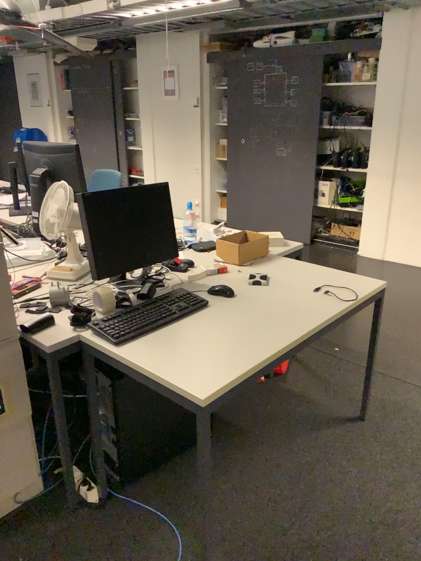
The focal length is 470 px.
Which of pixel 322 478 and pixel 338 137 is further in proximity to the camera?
pixel 338 137

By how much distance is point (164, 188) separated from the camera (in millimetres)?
2162

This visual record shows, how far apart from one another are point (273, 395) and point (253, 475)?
61 centimetres

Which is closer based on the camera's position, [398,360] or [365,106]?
[398,360]

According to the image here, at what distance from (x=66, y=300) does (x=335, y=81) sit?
379 cm

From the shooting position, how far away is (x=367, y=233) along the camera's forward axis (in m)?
4.67

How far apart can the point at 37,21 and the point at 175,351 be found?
11.8 feet

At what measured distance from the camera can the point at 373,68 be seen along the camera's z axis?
14.0 ft

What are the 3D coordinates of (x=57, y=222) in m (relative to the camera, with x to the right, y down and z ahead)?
(-0.71, -0.27, 2.19)

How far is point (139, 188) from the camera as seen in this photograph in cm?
199

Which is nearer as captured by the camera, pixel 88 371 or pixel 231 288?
pixel 88 371

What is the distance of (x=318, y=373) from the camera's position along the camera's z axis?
2.75 metres

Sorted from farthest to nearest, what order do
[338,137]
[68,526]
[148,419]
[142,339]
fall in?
1. [338,137]
2. [148,419]
3. [68,526]
4. [142,339]

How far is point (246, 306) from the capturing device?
1.86 metres

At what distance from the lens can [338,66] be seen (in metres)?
4.48

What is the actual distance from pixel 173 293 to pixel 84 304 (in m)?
0.36

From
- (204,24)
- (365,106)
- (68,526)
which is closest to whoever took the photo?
(68,526)

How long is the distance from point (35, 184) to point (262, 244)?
190 cm

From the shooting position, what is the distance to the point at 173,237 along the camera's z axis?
223 centimetres

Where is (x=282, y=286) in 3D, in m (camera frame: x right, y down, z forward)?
(0.31, 0.03, 2.05)

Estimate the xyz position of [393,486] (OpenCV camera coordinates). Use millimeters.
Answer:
(748, 843, 1946)

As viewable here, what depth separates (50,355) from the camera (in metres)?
1.67

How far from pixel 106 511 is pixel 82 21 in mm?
3677
